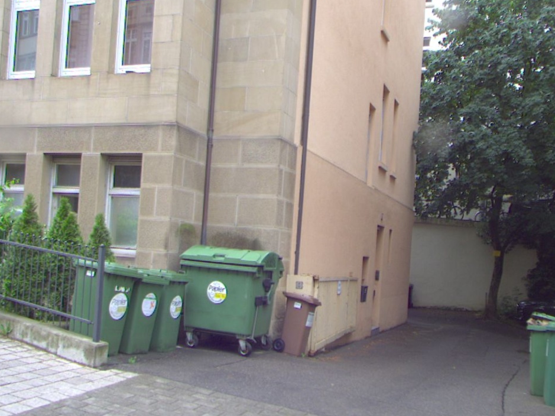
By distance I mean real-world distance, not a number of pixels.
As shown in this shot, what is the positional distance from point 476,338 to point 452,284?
33.9 ft

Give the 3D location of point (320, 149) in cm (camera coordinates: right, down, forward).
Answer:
(80, -104, 1098)

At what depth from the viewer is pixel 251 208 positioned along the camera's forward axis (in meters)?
9.20

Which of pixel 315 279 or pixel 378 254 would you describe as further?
pixel 378 254

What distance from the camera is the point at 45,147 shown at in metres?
9.53

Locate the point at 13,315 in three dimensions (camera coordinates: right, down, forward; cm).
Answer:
(-313, 123, 694)

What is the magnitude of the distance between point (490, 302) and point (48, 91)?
71.4ft

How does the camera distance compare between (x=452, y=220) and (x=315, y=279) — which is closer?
(x=315, y=279)

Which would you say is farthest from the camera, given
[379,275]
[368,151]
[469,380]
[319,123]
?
[379,275]

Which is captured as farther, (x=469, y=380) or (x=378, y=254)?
(x=378, y=254)

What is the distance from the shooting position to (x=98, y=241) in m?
7.80

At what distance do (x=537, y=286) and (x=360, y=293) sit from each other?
14503 mm

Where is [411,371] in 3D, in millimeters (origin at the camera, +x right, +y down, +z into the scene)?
(2152, 2525, 9133)

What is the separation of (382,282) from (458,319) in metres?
7.72

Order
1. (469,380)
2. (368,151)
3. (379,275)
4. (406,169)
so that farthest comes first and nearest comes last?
(406,169) > (379,275) > (368,151) > (469,380)

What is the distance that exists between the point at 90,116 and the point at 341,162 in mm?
5226

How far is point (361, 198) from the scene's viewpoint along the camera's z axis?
1358 cm

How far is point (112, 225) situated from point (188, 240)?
1267mm

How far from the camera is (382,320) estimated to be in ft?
52.9

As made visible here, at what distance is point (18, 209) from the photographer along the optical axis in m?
8.18

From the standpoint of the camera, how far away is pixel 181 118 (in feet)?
29.0

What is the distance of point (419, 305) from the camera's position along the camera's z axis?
27056 mm

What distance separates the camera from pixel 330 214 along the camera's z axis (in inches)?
453
